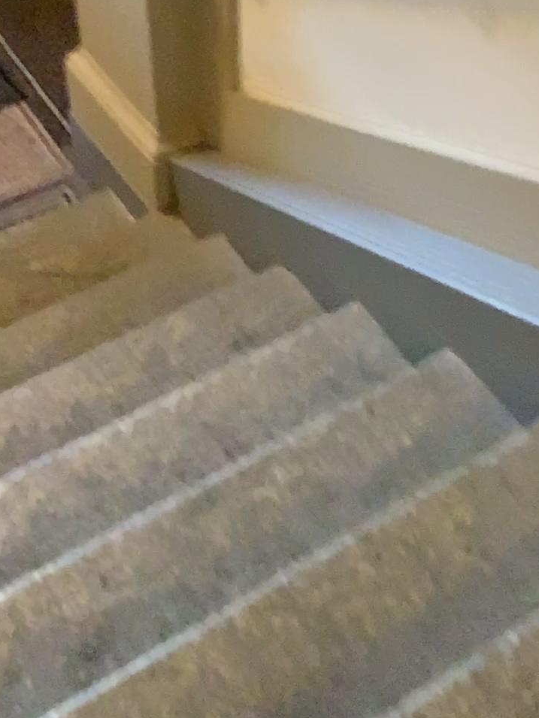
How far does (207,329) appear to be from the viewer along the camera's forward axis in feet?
9.75

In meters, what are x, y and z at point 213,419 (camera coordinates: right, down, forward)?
(-0.12, 0.13, 2.61)

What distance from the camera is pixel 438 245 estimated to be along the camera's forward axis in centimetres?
254

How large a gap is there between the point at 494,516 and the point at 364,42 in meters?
1.15

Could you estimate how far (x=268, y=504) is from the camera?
2280mm

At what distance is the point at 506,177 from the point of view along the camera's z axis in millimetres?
2337

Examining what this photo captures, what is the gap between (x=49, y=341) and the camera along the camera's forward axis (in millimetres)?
3151

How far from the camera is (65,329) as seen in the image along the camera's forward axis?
3194 mm

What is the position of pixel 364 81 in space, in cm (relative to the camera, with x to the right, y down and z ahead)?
(22, -64, 268)

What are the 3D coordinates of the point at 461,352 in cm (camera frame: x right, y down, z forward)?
(40, -1, 248)

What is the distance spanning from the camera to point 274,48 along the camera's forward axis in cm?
300

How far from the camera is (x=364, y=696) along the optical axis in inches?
70.4

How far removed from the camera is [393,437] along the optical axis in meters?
2.41
